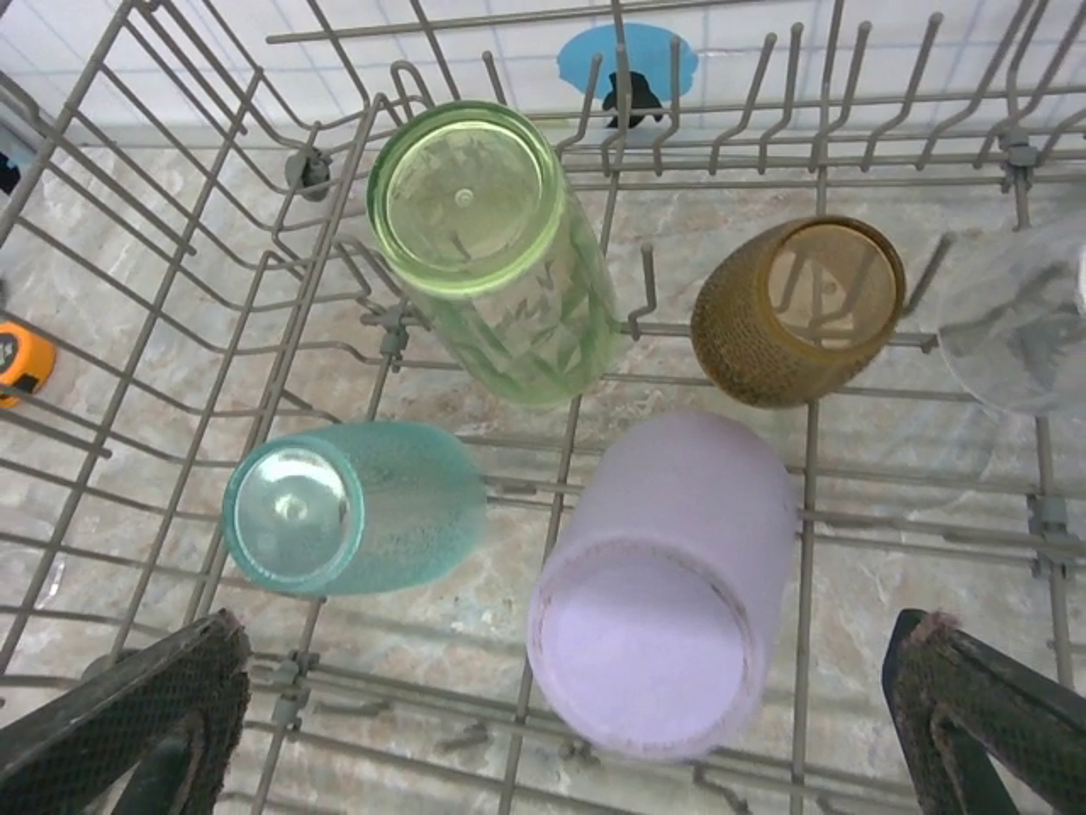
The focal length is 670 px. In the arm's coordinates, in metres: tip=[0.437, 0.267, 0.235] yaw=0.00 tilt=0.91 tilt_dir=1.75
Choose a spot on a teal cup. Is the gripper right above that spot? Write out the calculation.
Teal cup: pixel (348, 506)
Spot straight below the gripper: (633, 680)
Gap right in the picture ≈ -0.096 m
Gap up in the picture ≈ 0.056 m
Picture right, in the arm's axes = (cos(yaw), sin(yaw)) = (cos(0.00), sin(0.00)) = (1.000, 0.000)
Picture up, in the arm's axes = (-sin(yaw), cos(yaw)) = (0.000, 1.000)
Move = gap right × picture right + gap up × picture up = -0.096 × (1.000, 0.000) + 0.056 × (0.000, 1.000) = (-0.096, 0.056) m
Target = tip + move = (0.437, 0.267) + (-0.096, 0.056) = (0.341, 0.323) m
Distance to move = √((-0.096)² + 0.056²) = 0.111 m
Lined up (within 0.02 m)? 0.111 ≥ 0.02, so no
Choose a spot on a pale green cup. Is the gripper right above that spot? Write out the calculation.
Pale green cup: pixel (492, 238)
Spot straight below the gripper: (633, 680)
Gap right in the picture ≈ -0.032 m
Gap up in the picture ≈ 0.119 m
Picture right, in the arm's axes = (cos(yaw), sin(yaw)) = (cos(0.00), sin(0.00)) = (1.000, 0.000)
Picture up, in the arm's axes = (-sin(yaw), cos(yaw)) = (0.000, 1.000)
Move = gap right × picture right + gap up × picture up = -0.032 × (1.000, 0.000) + 0.119 × (0.000, 1.000) = (-0.032, 0.119) m
Target = tip + move = (0.437, 0.267) + (-0.032, 0.119) = (0.405, 0.386) m
Distance to move = √((-0.032)² + 0.119²) = 0.123 m
Lined up (within 0.02 m)? 0.123 ≥ 0.02, so no
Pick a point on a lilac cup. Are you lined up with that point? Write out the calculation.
Lilac cup: pixel (662, 586)
Spot straight below the gripper: (633, 680)
Gap right in the picture ≈ 0.010 m
Gap up in the picture ≈ 0.020 m
Picture right, in the arm's axes = (cos(yaw), sin(yaw)) = (cos(0.00), sin(0.00)) = (1.000, 0.000)
Picture up, in the arm's axes = (-sin(yaw), cos(yaw)) = (0.000, 1.000)
Move = gap right × picture right + gap up × picture up = 0.010 × (1.000, 0.000) + 0.020 × (0.000, 1.000) = (0.010, 0.020) m
Target = tip + move = (0.437, 0.267) + (0.010, 0.020) = (0.447, 0.287) m
Distance to move = √(0.010² + 0.020²) = 0.022 m
Lined up (within 0.02 m)? 0.022 ≥ 0.02, so no
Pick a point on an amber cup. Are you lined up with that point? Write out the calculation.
Amber cup: pixel (798, 306)
Spot straight below the gripper: (633, 680)
Gap right in the picture ≈ 0.057 m
Gap up in the picture ≈ 0.116 m
Picture right, in the arm's axes = (cos(yaw), sin(yaw)) = (cos(0.00), sin(0.00)) = (1.000, 0.000)
Picture up, in the arm's axes = (-sin(yaw), cos(yaw)) = (0.000, 1.000)
Move = gap right × picture right + gap up × picture up = 0.057 × (1.000, 0.000) + 0.116 × (0.000, 1.000) = (0.057, 0.116) m
Target = tip + move = (0.437, 0.267) + (0.057, 0.116) = (0.494, 0.383) m
Distance to move = √(0.057² + 0.116²) = 0.129 m
Lined up (within 0.02 m)? 0.129 ≥ 0.02, so no
